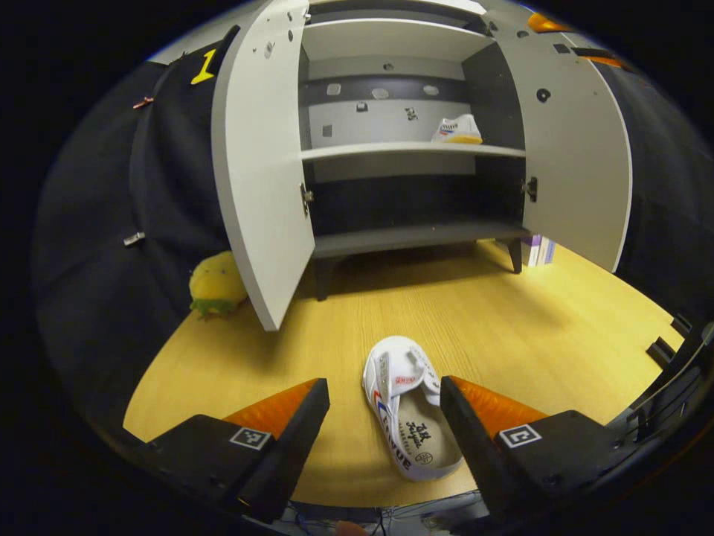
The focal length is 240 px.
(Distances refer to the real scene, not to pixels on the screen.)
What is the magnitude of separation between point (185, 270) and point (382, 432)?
3.149ft

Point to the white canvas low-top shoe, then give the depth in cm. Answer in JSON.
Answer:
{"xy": [407, 407], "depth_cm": 22.6}

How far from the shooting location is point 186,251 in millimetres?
771

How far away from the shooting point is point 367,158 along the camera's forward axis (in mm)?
599

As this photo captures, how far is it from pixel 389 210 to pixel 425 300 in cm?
33.8

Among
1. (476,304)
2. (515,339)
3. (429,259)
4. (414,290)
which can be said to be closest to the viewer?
(515,339)

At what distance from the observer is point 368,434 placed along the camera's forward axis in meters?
0.214

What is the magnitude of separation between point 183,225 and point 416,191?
859mm

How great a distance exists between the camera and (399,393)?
223mm

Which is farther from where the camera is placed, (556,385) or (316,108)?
(316,108)

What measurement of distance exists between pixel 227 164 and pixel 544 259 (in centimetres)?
69.7

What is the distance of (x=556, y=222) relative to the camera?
1.036 ft

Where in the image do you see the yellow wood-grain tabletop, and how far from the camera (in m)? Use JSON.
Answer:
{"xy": [539, 327], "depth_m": 0.314}

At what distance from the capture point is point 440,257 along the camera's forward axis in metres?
0.608

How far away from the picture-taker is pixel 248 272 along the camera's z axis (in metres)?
0.193

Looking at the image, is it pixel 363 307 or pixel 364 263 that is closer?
pixel 363 307

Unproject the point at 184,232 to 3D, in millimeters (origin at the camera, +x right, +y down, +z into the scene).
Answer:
(-681, -155, 742)

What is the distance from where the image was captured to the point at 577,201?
25.2 centimetres

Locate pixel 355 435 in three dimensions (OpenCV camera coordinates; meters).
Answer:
(-0.008, 0.222, 0.214)
